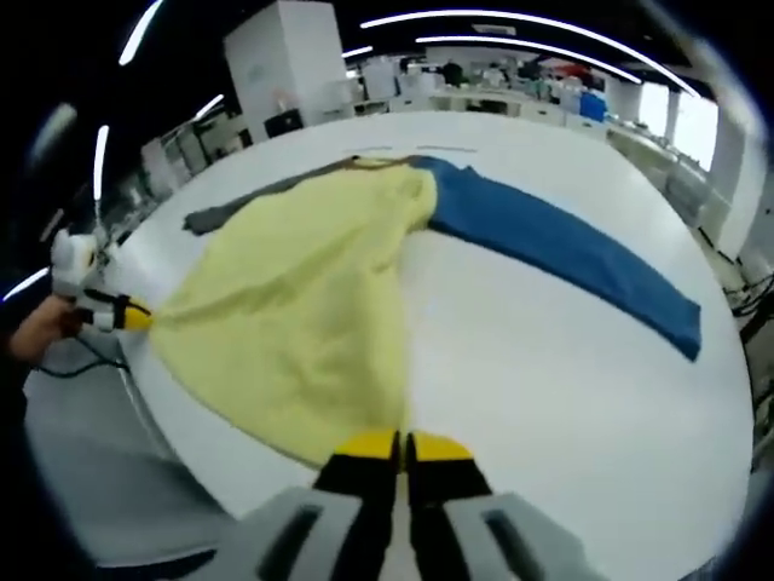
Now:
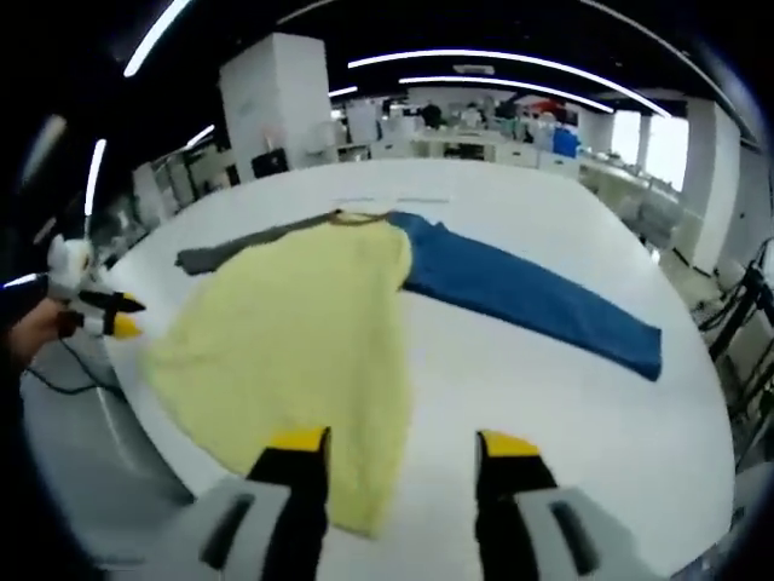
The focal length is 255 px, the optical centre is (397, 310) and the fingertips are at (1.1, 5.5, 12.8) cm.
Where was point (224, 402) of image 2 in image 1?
[225, 362]
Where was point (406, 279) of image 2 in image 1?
[431, 218]
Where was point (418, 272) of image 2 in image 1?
[444, 212]
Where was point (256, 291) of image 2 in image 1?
[264, 242]
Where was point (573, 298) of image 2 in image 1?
[611, 253]
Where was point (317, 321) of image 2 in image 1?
[329, 269]
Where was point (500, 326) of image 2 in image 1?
[530, 273]
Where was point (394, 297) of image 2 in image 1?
[417, 239]
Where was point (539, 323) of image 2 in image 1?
[575, 275]
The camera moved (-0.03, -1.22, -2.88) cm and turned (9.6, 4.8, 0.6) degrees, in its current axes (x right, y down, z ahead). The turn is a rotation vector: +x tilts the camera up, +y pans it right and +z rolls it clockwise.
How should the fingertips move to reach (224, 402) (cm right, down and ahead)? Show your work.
Same point in image 1: (225, 362)
Lens distortion: too large to triangulate
Estimated depth ≈ 17.8 cm
Right of the camera ≈ -15.4 cm
Down from the camera ≈ 8.2 cm
Offset = (right, down, depth) - fingertips = (-15.4, 8.2, 17.8) - (1.1, 5.5, 12.8) = (-16.5, 2.7, 5.0) cm
Between the fingers? no
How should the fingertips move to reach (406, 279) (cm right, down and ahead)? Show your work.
Same point in image 1: (431, 218)
Lens distortion: too large to triangulate
Estimated depth ≈ 27.4 cm
Right of the camera = (x - centre x) × depth / focal length = (406 - 397) × 27.4 / 255 = 1.0 cm
Down from the camera = (y - centre y) × depth / focal length = (279 - 310) × 27.4 / 255 = -3.3 cm
Offset = (right, down, depth) - fingertips = (1.0, -3.3, 27.4) - (1.1, 5.5, 12.8) = (-0.1, -8.8, 14.6) cm
Between the fingers? no
